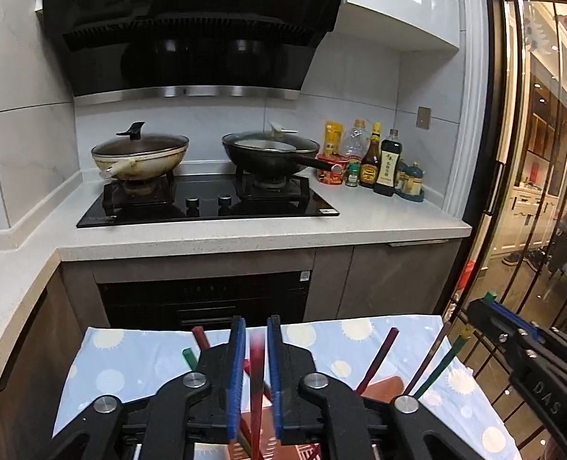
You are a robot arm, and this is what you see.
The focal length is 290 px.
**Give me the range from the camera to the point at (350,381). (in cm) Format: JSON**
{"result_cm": 41.2}

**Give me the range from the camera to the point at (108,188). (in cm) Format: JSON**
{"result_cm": 77.4}

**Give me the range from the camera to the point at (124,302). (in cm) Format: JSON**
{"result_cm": 69.3}

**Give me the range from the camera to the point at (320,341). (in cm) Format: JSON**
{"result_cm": 48.1}

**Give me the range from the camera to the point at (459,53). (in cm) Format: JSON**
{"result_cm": 84.4}

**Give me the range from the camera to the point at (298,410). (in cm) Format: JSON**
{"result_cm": 6.3}

